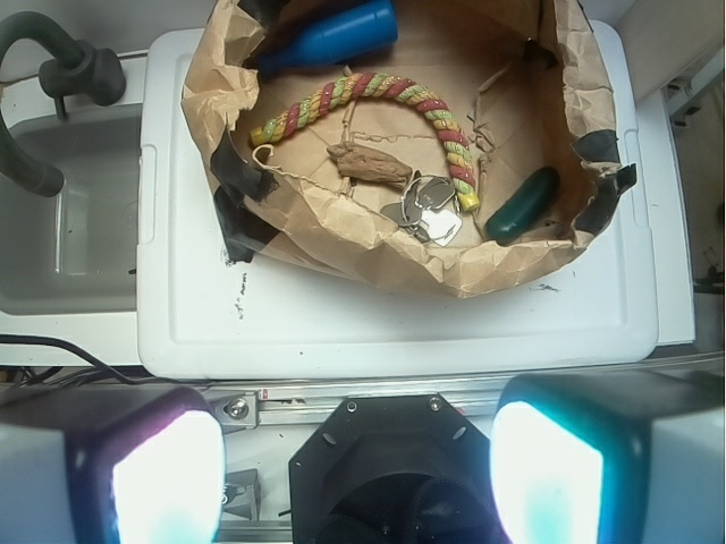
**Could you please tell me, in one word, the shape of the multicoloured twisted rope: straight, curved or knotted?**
Curved

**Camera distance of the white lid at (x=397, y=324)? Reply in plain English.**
The camera is 28.9 cm from the white lid at (x=397, y=324).

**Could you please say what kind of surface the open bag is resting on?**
It is resting on a white plastic surface that looks like the lid of a bin.

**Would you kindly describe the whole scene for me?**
An open, crumpled brown paper bag with patches of black tape holds a blue bottle-like object, a multicoloured twisted rope, a brown piece that looks like wood, some metal tags on a ring and a dark green elongated object. The bag rests on a white plastic surface beside a grey sink with a dark faucet. Parts of the gripper, with two brightly glowing areas, show along the bottom of the view.

